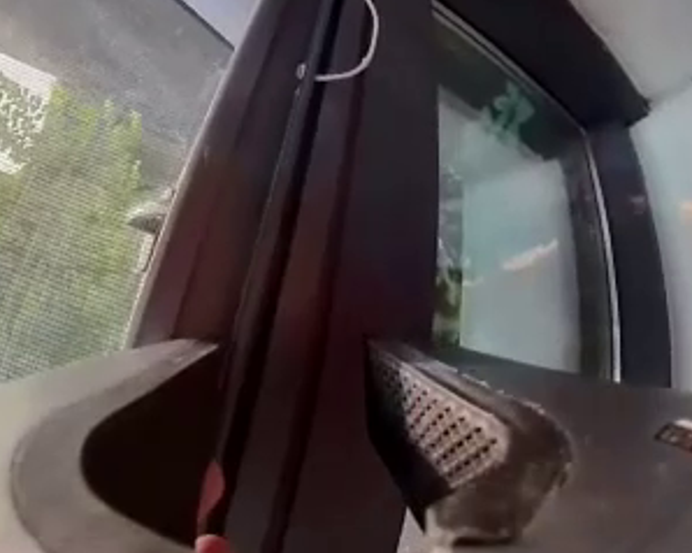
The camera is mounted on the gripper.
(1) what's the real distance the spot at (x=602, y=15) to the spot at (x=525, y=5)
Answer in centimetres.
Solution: Estimated: 13.6cm.
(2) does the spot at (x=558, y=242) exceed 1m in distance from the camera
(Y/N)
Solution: N
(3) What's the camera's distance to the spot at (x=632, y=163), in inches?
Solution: Its depth is about 22.3in.
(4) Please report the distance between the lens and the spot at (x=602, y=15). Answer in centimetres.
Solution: The spot at (x=602, y=15) sits about 38.7cm away.
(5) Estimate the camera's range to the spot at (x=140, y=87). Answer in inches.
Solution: 15.1in from the camera.
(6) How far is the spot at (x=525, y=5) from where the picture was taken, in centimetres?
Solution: Approximately 39.3cm.
